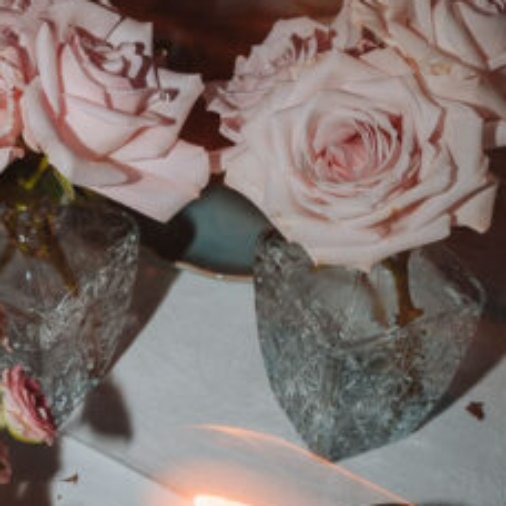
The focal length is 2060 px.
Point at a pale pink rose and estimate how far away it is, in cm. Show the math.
Pixel: (362, 160)
Edge pixels: (225, 152), (491, 176)
Apparent size = √((491 - 225)² + (176 - 152)²) = 267 px
Actual size ≈ 11.5 cm
Distance from the camera = focal length × actual size / apparent size = 2060 × 11.5 / 267 = 88.7 cm
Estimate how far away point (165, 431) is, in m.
1.09
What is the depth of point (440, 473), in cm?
106.1
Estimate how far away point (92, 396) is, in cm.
110.5
